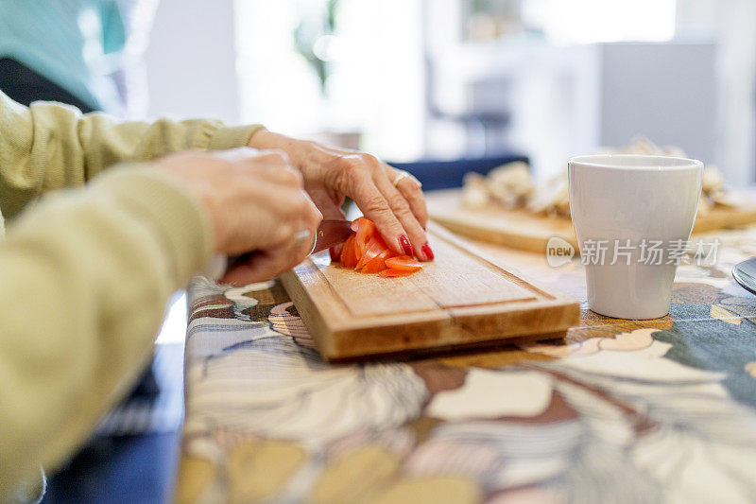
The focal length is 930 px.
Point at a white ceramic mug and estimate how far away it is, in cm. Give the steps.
Pixel: (632, 228)
Opposite edges: (627, 317), (638, 156)
Size in the image = √((638 - 627)² + (317 - 156)²) = 161 px
True size ≈ 10.0 cm
Depth = focal length · true size / size in the image = 930 · 10.0 / 161 = 57.8 cm
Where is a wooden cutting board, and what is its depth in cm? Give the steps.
Pixel: (423, 304)
Opposite edges: (296, 304), (576, 304)
Size in the image = 576 - 296 = 280 px
True size ≈ 16.4 cm
Depth = focal length · true size / size in the image = 930 · 16.4 / 280 = 54.5 cm
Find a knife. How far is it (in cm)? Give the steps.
Pixel: (320, 243)
Opposite edges: (205, 271), (351, 228)
Size in the image = √((351 - 205)² + (271 - 228)²) = 152 px
True size ≈ 11.0 cm
Depth = focal length · true size / size in the image = 930 · 11.0 / 152 = 67.3 cm
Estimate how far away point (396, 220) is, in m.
0.668
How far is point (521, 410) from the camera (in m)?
0.470
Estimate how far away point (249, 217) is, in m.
0.495
